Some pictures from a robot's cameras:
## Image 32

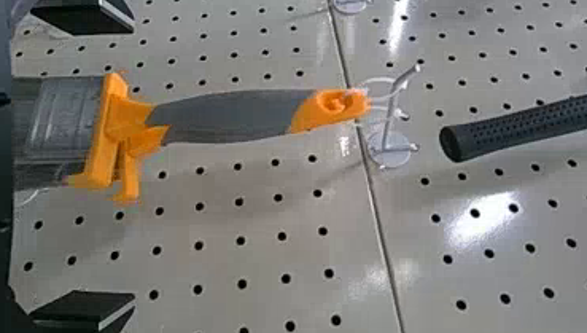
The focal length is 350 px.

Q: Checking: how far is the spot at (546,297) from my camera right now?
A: Depth: 8.6 inches.
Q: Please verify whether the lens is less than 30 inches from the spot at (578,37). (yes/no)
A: yes
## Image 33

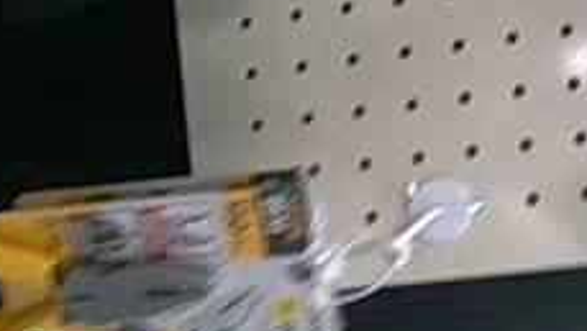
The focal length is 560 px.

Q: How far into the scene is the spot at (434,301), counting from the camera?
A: It's 12.5 inches away.
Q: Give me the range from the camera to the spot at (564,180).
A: 10.9 inches from the camera.
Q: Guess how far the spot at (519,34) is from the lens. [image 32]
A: 12.6 inches or so.
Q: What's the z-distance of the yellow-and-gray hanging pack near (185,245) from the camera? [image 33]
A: That's 9.2 inches.
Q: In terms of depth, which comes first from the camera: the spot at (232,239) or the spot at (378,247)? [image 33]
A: The spot at (232,239).
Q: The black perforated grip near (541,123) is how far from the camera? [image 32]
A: It's roughly 8.2 inches from the lens.
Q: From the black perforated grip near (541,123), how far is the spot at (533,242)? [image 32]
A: 3.3 inches or so.
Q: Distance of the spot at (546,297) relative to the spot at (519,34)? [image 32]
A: Straight line: 9.4 inches.
